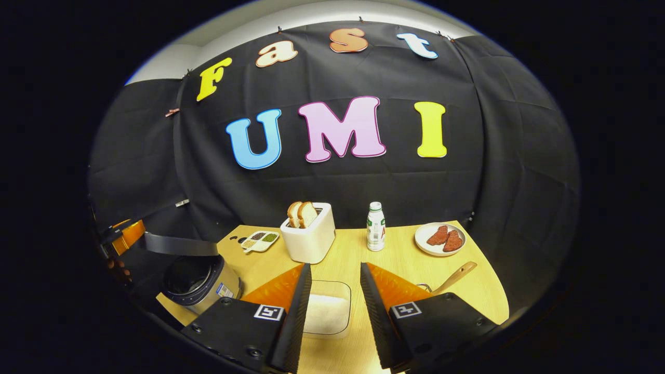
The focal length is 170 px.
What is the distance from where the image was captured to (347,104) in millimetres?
648

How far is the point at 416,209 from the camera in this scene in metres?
0.78

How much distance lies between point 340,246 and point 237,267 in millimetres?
417

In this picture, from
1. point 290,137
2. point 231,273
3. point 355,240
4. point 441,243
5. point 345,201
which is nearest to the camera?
point 231,273

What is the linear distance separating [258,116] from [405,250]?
2.987ft

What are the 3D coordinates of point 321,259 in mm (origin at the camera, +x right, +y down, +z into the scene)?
(-41, 266, 533)

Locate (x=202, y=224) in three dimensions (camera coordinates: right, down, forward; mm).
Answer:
(-808, 232, 788)

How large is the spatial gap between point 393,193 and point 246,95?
0.93m

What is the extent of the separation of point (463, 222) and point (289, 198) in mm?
1036

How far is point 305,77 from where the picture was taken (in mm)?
606

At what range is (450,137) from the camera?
64.6cm

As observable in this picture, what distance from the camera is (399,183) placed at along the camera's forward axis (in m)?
0.75

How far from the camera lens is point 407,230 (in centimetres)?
64.9

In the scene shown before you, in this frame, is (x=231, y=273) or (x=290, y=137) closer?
(x=231, y=273)

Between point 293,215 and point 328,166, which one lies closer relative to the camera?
point 293,215

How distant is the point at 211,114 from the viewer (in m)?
0.66

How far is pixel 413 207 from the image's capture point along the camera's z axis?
0.78 metres

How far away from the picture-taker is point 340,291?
373 millimetres

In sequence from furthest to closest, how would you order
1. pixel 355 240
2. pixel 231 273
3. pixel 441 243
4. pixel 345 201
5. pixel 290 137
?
pixel 345 201 → pixel 290 137 → pixel 355 240 → pixel 441 243 → pixel 231 273

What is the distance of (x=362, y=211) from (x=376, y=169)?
0.24 meters

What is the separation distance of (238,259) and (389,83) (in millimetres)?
1091

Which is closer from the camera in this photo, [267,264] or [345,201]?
[267,264]

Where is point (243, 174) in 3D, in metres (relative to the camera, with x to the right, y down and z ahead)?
(-0.468, -0.100, 0.787)
